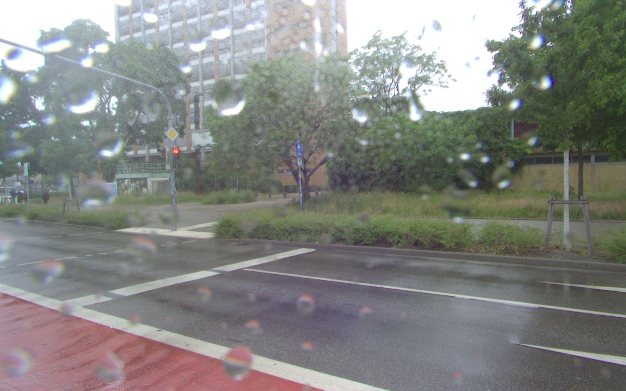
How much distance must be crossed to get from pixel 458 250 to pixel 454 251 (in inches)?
6.5

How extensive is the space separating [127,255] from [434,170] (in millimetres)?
16953

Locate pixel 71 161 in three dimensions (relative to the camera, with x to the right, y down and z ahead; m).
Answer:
(-12.30, -1.67, 19.78)

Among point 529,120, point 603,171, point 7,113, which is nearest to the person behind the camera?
point 529,120

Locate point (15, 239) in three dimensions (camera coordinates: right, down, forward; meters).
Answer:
(-9.95, 1.42, 13.03)

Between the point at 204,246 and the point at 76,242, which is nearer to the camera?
the point at 204,246

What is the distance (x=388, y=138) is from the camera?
65.0 feet

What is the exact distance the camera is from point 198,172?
136 ft

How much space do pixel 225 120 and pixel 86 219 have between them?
8.15 metres

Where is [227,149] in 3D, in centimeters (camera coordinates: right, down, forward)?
(-426, -219, 1934)

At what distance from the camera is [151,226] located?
1679cm

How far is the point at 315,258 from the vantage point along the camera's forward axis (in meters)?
10.7

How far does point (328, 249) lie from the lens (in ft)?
33.1

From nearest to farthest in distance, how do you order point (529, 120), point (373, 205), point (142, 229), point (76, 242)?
point (529, 120), point (76, 242), point (142, 229), point (373, 205)

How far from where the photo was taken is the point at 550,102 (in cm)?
839

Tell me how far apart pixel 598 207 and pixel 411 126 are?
9.50 metres

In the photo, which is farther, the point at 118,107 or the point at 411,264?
the point at 118,107

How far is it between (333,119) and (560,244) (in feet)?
43.2

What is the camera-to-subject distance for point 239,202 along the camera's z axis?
29.6 meters

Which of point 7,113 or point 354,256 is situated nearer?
point 354,256

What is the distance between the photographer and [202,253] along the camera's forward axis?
9.80 metres

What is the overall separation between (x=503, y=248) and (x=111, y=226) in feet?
49.5

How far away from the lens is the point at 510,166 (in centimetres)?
2505
